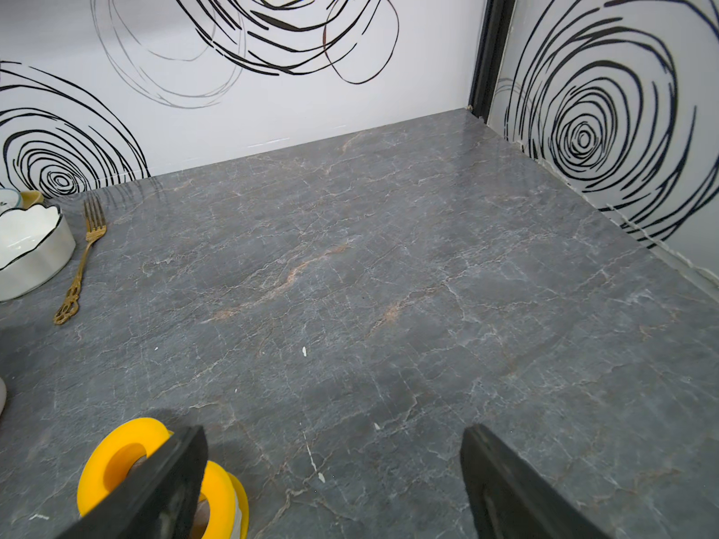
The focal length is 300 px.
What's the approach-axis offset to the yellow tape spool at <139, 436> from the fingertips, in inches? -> approximately 3.0 inches
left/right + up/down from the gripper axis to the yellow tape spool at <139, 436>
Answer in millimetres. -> 135 millimetres to the left / 104 millimetres down
